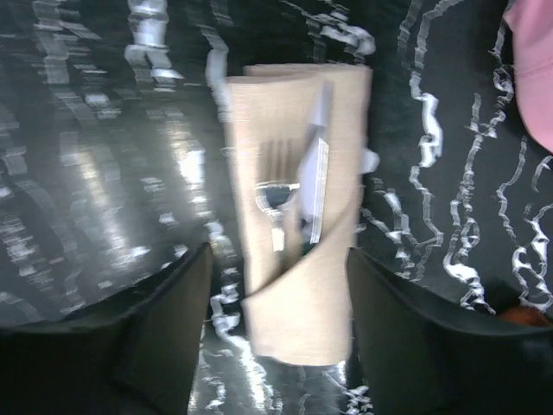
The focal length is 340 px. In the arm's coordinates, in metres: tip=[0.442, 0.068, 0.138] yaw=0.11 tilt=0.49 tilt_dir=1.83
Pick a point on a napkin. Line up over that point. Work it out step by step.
Napkin: pixel (298, 310)
Going straight down, the gripper lands at: (289, 183)
Offset right in the image ≈ 0.008 m
Offset up in the image ≈ -0.112 m
Image right, in the arm's axes = (cos(yaw), sin(yaw)) = (cos(0.11), sin(0.11)) = (0.994, 0.110)
Image up, in the arm's axes = (-sin(yaw), cos(yaw)) = (-0.110, 0.994)
Move = offset right · image right + offset up · image up = 0.008 · (0.994, 0.110) + (-0.112) · (-0.110, 0.994) = (0.020, -0.110) m
Goal = tip + move = (0.442, 0.068) + (0.020, -0.110) = (0.462, -0.042) m
Distance to move = √(0.020² + (-0.110)²) = 0.112 m
Already lined up (within 0.02 m)? 0.112 ≥ 0.02, so no
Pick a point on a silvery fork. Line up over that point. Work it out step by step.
Silvery fork: pixel (279, 163)
Going straight down, the gripper lands at: (289, 183)
Offset right in the image ≈ -0.007 m
Offset up in the image ≈ 0.014 m
Image right, in the arm's axes = (cos(yaw), sin(yaw)) = (cos(0.11), sin(0.11)) = (0.994, 0.110)
Image up, in the arm's axes = (-sin(yaw), cos(yaw)) = (-0.110, 0.994)
Move = offset right · image right + offset up · image up = -0.007 · (0.994, 0.110) + 0.014 · (-0.110, 0.994) = (-0.008, 0.013) m
Goal = tip + move = (0.442, 0.068) + (-0.008, 0.013) = (0.434, 0.081) m
Distance to move = √((-0.008)² + 0.013²) = 0.015 m
Already lined up (within 0.02 m)? 0.015 < 0.02, so yes
